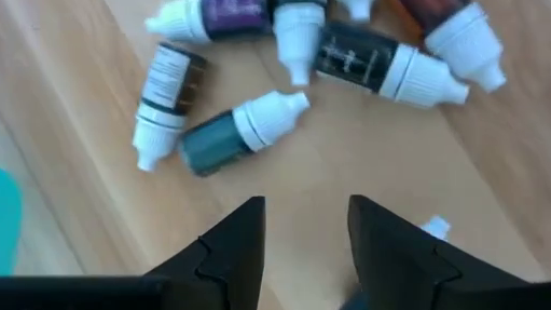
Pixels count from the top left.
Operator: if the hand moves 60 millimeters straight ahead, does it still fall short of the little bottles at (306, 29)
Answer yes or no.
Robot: no
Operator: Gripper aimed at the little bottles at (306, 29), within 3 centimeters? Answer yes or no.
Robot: no
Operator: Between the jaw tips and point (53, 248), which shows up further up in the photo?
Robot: the jaw tips
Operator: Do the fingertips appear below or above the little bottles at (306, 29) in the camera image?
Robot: below
